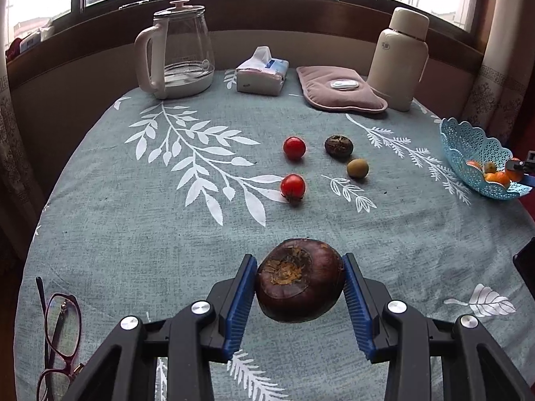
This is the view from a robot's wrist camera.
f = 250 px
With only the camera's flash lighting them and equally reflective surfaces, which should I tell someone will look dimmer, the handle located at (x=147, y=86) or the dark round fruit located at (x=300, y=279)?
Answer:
the handle
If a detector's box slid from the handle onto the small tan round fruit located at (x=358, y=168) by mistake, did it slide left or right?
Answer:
right
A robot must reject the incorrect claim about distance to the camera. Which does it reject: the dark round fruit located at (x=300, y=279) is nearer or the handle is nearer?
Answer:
the handle is nearer
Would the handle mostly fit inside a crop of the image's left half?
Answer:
yes
